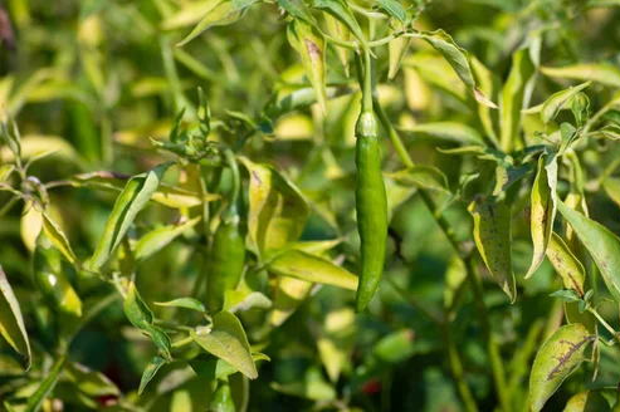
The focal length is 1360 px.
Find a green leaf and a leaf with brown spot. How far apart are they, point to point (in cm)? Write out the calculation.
Green leaf: pixel (542, 207), depth ≈ 47.1 cm
Leaf with brown spot: pixel (494, 241), depth ≈ 48.6 cm
Offset across the image ≈ 2.0 cm
Depth offset = 48.6 − 47.1 = 1.5 cm
Distance = √(offset across the image² + depth offset²) = √(2.0² + 1.5²) = 2.5 cm
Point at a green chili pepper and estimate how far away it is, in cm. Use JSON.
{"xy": [369, 197], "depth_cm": 47.9}
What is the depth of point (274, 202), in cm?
52.1
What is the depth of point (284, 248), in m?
0.514
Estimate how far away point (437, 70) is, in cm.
56.5
